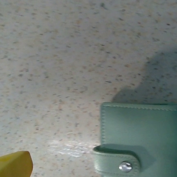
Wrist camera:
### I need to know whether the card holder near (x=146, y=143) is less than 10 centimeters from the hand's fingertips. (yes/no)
Yes.

